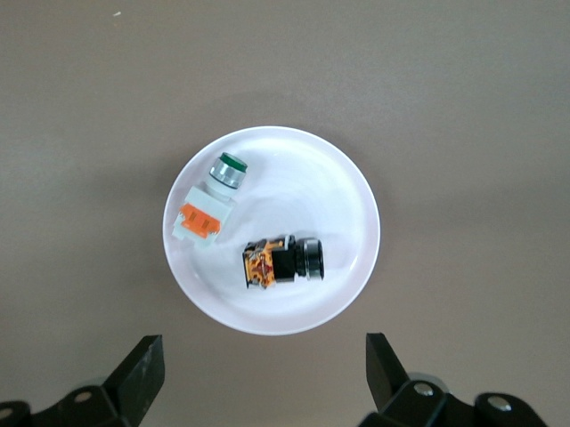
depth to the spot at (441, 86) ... 281 mm
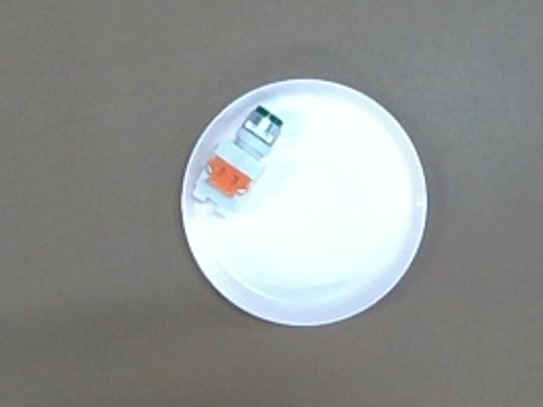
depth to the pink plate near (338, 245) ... 607 mm
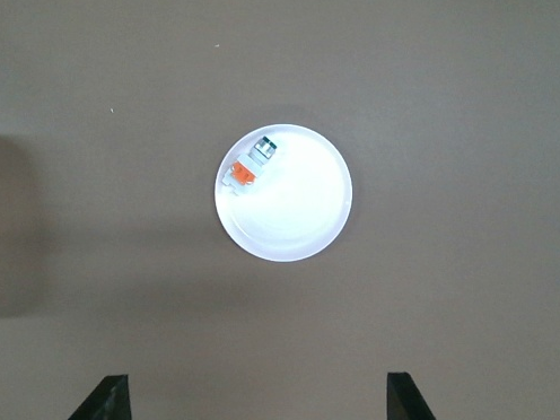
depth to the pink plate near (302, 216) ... 602 mm
